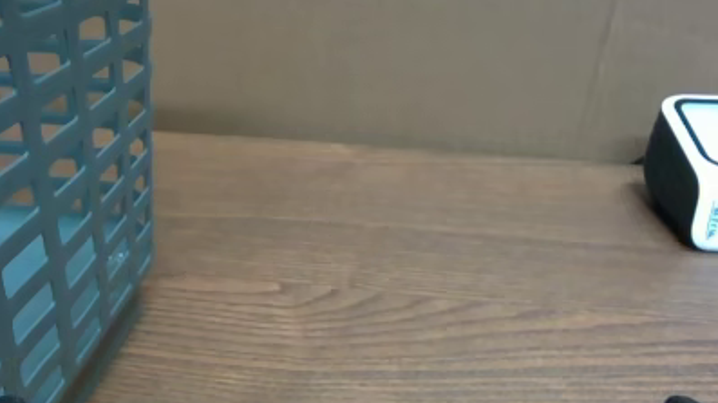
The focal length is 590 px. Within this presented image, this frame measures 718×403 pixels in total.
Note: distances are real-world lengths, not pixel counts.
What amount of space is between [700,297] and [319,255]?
272 mm

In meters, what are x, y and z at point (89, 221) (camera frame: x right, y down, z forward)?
(-0.113, 0.008, 0.240)

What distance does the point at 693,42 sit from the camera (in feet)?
1.849

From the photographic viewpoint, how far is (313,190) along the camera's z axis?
53.1 centimetres

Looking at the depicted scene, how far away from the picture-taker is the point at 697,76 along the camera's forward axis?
0.578 meters

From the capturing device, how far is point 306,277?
1.361 ft

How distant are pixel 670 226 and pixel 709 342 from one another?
0.149 meters

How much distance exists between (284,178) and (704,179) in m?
0.345

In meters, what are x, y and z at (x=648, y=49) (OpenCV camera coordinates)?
(0.273, -0.144, 0.571)

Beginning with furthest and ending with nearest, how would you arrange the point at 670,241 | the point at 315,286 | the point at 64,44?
1. the point at 670,241
2. the point at 315,286
3. the point at 64,44

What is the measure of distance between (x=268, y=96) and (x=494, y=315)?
35.7cm

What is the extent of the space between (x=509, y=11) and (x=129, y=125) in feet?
1.363

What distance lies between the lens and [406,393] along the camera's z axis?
325 millimetres

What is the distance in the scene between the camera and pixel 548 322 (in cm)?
38.5

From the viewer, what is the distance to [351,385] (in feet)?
1.071

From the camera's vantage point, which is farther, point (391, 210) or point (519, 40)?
point (519, 40)

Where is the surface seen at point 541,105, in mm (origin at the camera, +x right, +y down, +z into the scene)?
(184, -96, 605)

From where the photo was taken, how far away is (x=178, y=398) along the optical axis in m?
0.310

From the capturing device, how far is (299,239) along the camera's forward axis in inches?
18.05

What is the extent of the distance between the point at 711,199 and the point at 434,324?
0.243 metres

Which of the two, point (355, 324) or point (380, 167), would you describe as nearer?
point (355, 324)

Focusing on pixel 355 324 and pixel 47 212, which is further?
pixel 355 324

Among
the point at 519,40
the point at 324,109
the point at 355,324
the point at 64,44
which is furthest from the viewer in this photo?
the point at 324,109
